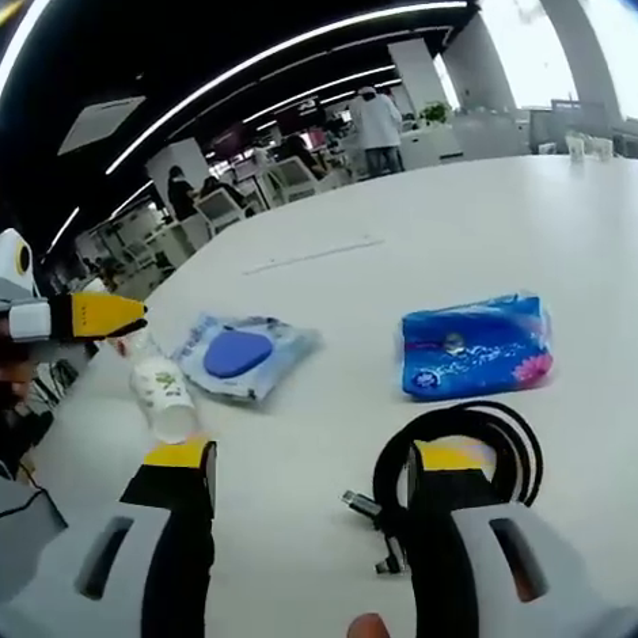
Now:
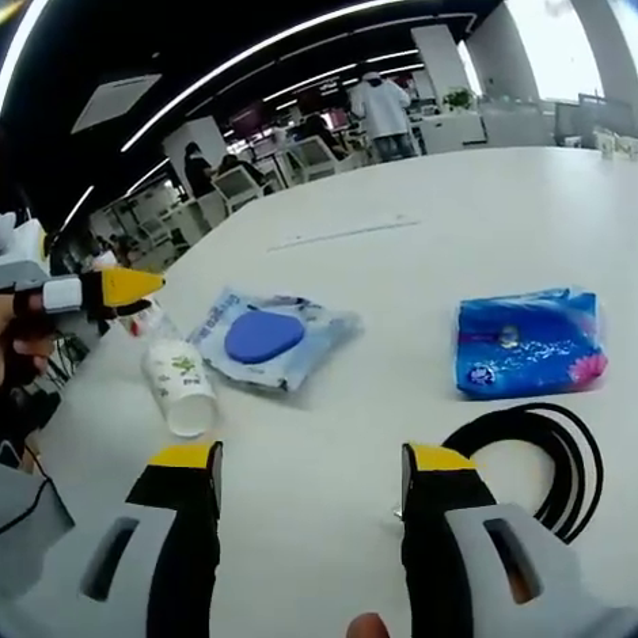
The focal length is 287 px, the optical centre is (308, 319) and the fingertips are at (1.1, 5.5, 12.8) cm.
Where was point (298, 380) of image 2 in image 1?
[265, 390]
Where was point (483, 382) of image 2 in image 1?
[429, 385]
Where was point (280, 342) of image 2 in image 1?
[251, 358]
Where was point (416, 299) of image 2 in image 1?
[373, 314]
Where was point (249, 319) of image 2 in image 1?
[225, 338]
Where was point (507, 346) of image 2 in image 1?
[452, 352]
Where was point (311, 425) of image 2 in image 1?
[278, 431]
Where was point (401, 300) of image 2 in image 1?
[359, 316]
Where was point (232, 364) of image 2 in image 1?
[210, 379]
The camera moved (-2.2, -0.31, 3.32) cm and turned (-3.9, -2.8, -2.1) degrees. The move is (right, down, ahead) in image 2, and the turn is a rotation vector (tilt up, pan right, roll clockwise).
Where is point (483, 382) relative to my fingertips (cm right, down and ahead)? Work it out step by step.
Same point in image 1: (429, 385)
Lens distortion: too large to triangulate
Estimated depth ≈ 17.6 cm
Right of the camera ≈ 12.7 cm
Down from the camera ≈ 4.5 cm
Offset = (right, down, depth) - fingertips = (12.7, 4.5, 17.6) - (1.1, 5.5, 12.8) = (11.6, -1.0, 4.8) cm
Would the fingertips close on that exact spot? no
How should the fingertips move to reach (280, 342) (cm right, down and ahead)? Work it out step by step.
Same point in image 1: (251, 358)
Lens distortion: too large to triangulate
Estimated depth ≈ 29.5 cm
Right of the camera = (x - centre x) × depth / focal length = (280 - 308) × 29.5 / 287 = -2.9 cm
Down from the camera = (y - centre y) × depth / focal length = (342 - 319) × 29.5 / 287 = 2.4 cm
Offset = (right, down, depth) - fingertips = (-2.9, 2.4, 29.5) - (1.1, 5.5, 12.8) = (-4.0, -3.1, 16.7) cm
Would the fingertips close on that exact spot? no
